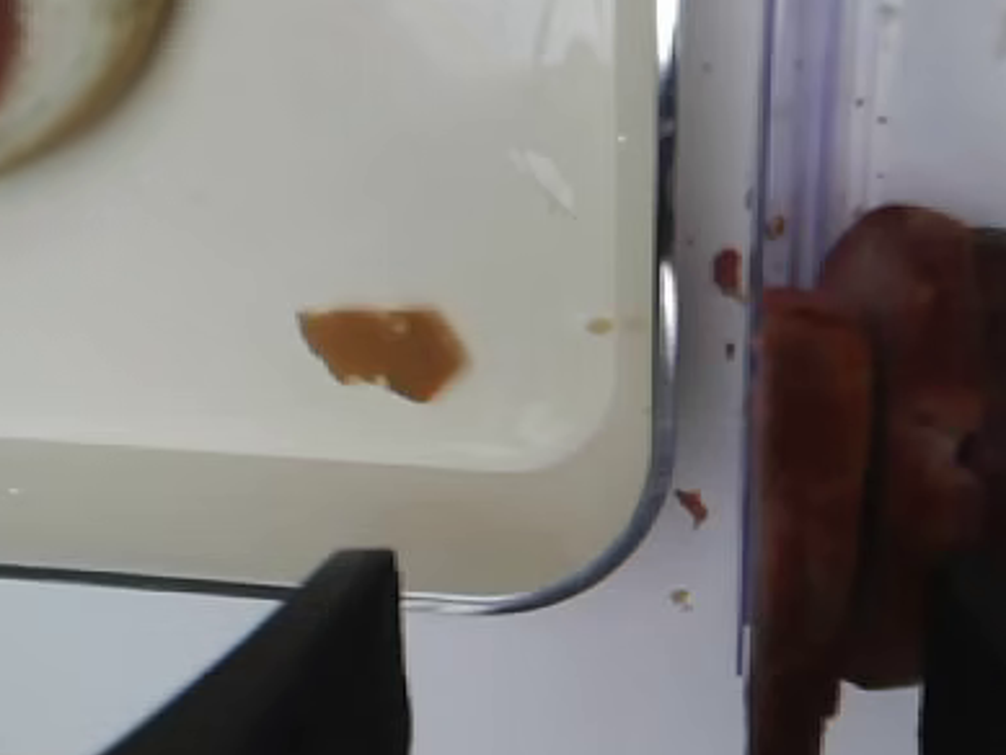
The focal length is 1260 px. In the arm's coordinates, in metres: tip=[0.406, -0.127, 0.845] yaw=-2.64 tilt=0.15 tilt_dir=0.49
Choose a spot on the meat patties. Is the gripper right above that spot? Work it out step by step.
Meat patties: pixel (963, 482)
Spot straight below the gripper: (742, 330)
Error right in the image ≈ 0.028 m
Error up in the image ≈ 0.007 m (as if seen from straight overhead; perspective puts the point's pixel below the landing spot)
Image right, in the arm's axes = (cos(yaw), sin(yaw)) = (cos(-2.64), sin(-2.64)) = (-0.877, -0.481)
Image up, in the arm's axes = (-sin(yaw), cos(yaw)) = (0.481, -0.877)
Move = error right · image right + error up · image up = 0.028 · (-0.877, -0.481) + 0.007 · (0.481, -0.877) = (-0.021, -0.020) m
Goal = tip + move = (0.406, -0.127) + (-0.021, -0.020) = (0.385, -0.147) m
Length of the move = √((-0.021)² + (-0.020)²) = 0.029 m
Lined up (within 0.02 m)? 0.029 ≥ 0.02, so no
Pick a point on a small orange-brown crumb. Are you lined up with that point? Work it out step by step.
Small orange-brown crumb: pixel (381, 347)
Spot straight below the gripper: (742, 330)
Error right in the image ≈ -0.057 m
Error up in the image ≈ -0.005 m
Image right, in the arm's axes = (cos(yaw), sin(yaw)) = (cos(-2.64), sin(-2.64)) = (-0.877, -0.481)
Image up, in the arm's axes = (-sin(yaw), cos(yaw)) = (0.481, -0.877)
Move = error right · image right + error up · image up = -0.057 · (-0.877, -0.481) + (-0.005) · (0.481, -0.877) = (0.048, 0.032) m
Goal = tip + move = (0.406, -0.127) + (0.048, 0.032) = (0.454, -0.095) m
Length of the move = √(0.048² + 0.032²) = 0.058 m
Lined up (within 0.02 m)? 0.058 ≥ 0.02, so no
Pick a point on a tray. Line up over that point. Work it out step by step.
Tray: pixel (353, 474)
Spot straight below the gripper: (742, 330)
Error right in the image ≈ -0.063 m
Error up in the image ≈ -0.027 m
Image right, in the arm's axes = (cos(yaw), sin(yaw)) = (cos(-2.64), sin(-2.64)) = (-0.877, -0.481)
Image up, in the arm's axes = (-sin(yaw), cos(yaw)) = (0.481, -0.877)
Move = error right · image right + error up · image up = -0.063 · (-0.877, -0.481) + (-0.027) · (0.481, -0.877) = (0.042, 0.054) m
Goal = tip + move = (0.406, -0.127) + (0.042, 0.054) = (0.448, -0.073) m
Length of the move = √(0.042² + 0.054²) = 0.068 m
Lined up already (within 0.02 m)? 0.068 ≥ 0.02, so no
